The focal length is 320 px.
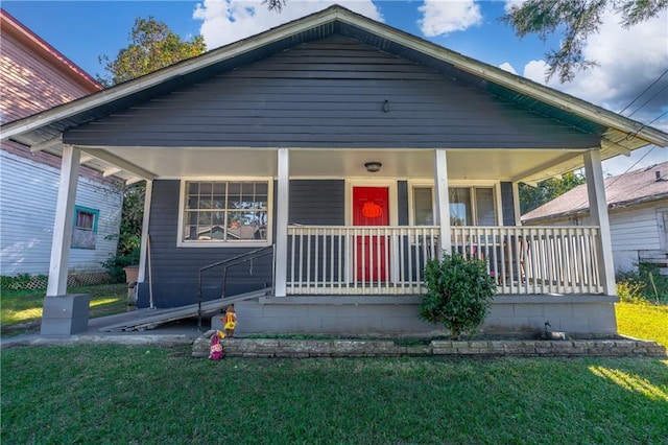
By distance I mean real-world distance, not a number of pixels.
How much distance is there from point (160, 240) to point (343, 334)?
485cm

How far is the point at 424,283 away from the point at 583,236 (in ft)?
8.87

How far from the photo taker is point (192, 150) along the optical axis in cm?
547

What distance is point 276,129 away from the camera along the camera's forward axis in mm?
5203

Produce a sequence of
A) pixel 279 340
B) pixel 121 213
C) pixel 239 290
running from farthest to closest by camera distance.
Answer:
pixel 121 213 → pixel 239 290 → pixel 279 340

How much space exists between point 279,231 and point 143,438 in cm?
296

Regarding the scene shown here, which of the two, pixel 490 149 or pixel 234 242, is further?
pixel 234 242

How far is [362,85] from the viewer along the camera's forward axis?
534cm

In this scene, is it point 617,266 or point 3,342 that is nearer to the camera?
point 3,342

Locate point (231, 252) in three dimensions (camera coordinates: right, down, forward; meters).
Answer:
(-2.30, 0.66, 7.10)

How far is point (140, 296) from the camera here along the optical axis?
6.98m

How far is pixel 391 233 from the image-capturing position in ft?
16.9

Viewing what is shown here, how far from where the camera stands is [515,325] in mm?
4801

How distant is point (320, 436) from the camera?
2516 mm

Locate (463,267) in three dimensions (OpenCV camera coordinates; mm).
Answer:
(1744, 609, 4266)

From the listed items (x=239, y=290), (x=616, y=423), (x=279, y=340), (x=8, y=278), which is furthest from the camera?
(x=8, y=278)

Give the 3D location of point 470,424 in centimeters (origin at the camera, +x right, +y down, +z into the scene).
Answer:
(115, 170, 268)

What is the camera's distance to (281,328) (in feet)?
15.7

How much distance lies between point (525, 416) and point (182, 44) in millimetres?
16826

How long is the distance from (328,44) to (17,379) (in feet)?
20.3

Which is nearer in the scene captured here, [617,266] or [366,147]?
[366,147]

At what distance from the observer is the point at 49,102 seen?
36.1 feet

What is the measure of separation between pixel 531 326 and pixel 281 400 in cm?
391
